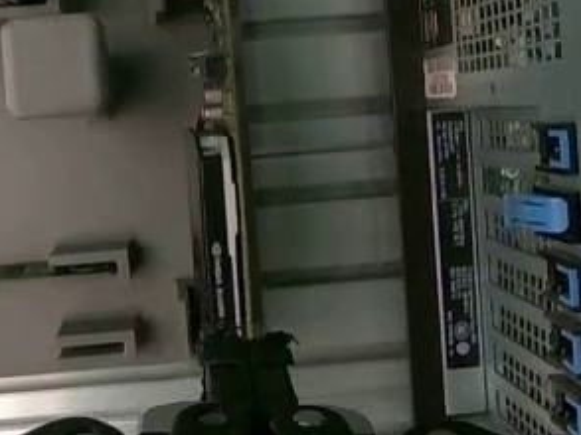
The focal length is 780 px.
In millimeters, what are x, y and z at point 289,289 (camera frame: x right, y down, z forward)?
(-1, 34, 380)

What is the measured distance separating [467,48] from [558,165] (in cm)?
8.2

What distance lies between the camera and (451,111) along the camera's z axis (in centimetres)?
36.0

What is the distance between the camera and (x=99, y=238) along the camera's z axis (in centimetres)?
35.7

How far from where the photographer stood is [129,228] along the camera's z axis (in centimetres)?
35.8

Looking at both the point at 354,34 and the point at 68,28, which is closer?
the point at 68,28

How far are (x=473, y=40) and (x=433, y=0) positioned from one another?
4.4cm

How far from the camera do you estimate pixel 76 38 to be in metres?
0.21

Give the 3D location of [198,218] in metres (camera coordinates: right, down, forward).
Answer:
(-0.035, 0.000, 0.295)

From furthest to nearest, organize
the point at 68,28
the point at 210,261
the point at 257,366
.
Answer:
the point at 210,261 → the point at 68,28 → the point at 257,366

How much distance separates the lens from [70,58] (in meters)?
0.21

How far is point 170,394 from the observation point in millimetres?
381

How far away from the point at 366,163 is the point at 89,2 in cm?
15.0

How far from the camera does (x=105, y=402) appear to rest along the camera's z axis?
37.8 cm

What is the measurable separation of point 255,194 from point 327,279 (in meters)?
0.05

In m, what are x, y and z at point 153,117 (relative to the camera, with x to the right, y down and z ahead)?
(-0.064, -0.046, 0.354)

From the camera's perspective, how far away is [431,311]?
1.234 ft

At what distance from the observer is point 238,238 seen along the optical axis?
0.956 feet

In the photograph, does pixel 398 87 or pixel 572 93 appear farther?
pixel 398 87

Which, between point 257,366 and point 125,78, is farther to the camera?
point 125,78

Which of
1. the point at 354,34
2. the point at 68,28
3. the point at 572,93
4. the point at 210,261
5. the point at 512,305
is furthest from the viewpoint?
the point at 354,34

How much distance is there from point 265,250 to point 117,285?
7.2 cm

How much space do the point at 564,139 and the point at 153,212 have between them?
0.19 meters
